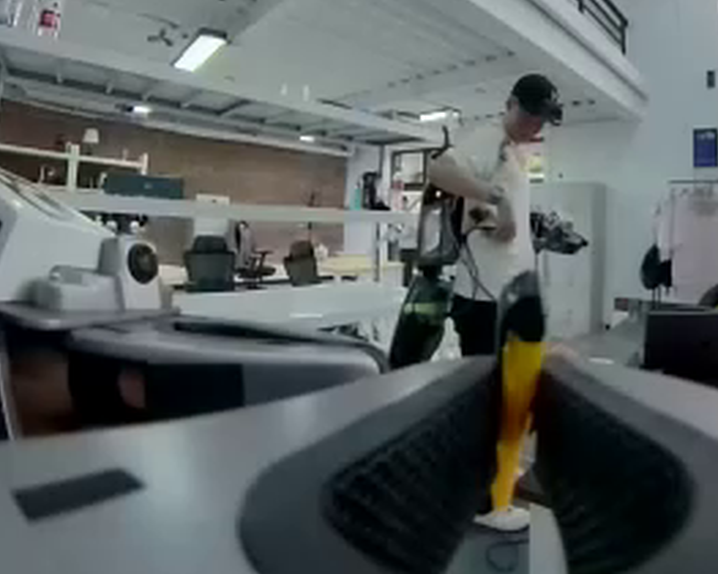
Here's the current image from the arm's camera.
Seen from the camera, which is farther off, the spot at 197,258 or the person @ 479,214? The spot at 197,258.
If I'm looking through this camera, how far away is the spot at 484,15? Approximately 188.2 centimetres.
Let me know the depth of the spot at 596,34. Approximately 232.4 centimetres.
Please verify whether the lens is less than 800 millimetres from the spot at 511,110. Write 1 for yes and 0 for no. 0
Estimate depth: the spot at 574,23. Approximately 213.6 centimetres.
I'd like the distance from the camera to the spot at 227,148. Approximately 597.8 centimetres.
